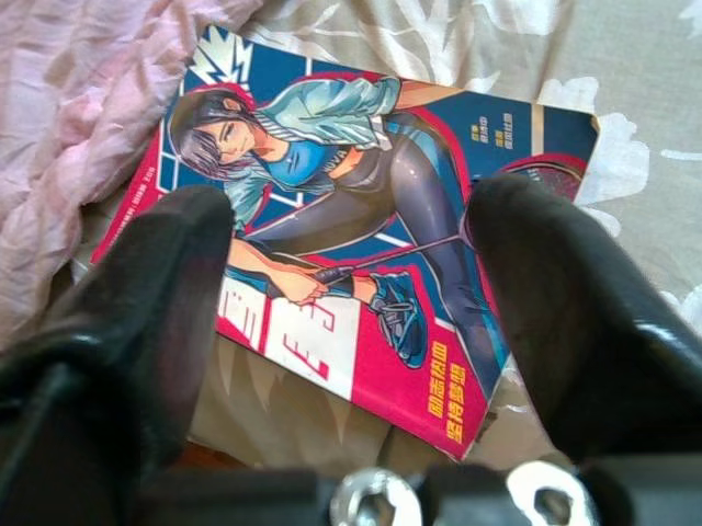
(1) Please tell me whether point (216, 287) or point (402, 444) is farther from the camera.
A: point (216, 287)
B: point (402, 444)
Solution: B
(2) Range to the magazine near (351, 219)?
A: 9.5 cm
B: 20.6 cm
Solution: B
(3) Which would the camera see as farther away: point (188, 42) or point (210, 226)?
A: point (188, 42)
B: point (210, 226)
Solution: A
(4) How much is the distance from the magazine near (351, 219) to point (402, 444)?
A: 17.3 cm
B: 10.2 cm
C: 49.8 cm
D: 29.4 cm
Solution: B
(5) What's the depth to point (578, 456)?
A: 7.1 cm
B: 4.6 cm
C: 2.0 cm
D: 3.0 cm
Solution: A
(6) dist point (216, 287) to point (354, 263)?
A: 11.7 cm
B: 16.5 cm
Solution: A
